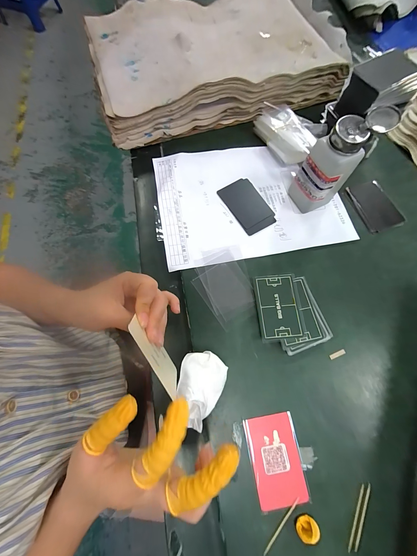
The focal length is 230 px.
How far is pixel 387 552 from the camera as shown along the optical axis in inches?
9.47

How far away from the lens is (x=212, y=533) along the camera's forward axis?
0.252 m

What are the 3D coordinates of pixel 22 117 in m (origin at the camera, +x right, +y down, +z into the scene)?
(-1.154, -0.996, 1.432)

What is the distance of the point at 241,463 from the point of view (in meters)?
0.270

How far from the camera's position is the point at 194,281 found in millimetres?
335

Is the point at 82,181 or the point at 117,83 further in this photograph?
the point at 82,181

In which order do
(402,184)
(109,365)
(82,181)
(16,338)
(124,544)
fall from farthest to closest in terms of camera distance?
(82,181)
(124,544)
(402,184)
(109,365)
(16,338)

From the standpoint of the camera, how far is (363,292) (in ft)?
1.092

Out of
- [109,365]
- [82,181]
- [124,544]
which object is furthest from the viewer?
[82,181]

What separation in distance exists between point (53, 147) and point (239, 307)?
1637 mm

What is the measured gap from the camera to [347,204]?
0.380 meters

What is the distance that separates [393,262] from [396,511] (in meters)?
0.297

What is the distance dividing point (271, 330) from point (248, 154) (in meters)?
0.308

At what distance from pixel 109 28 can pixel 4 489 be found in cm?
64.7

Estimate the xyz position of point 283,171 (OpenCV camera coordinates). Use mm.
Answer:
(130, -185, 400)

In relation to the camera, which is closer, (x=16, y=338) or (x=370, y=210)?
(x=16, y=338)

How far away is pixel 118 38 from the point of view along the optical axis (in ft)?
1.305

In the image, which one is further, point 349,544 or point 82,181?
point 82,181

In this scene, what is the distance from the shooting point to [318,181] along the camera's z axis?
314 millimetres

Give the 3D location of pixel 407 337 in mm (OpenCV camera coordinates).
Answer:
(264, 79, 312)

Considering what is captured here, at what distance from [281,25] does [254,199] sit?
0.363m

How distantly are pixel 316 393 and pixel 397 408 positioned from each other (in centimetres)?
9.8

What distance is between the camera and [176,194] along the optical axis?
37.2 cm
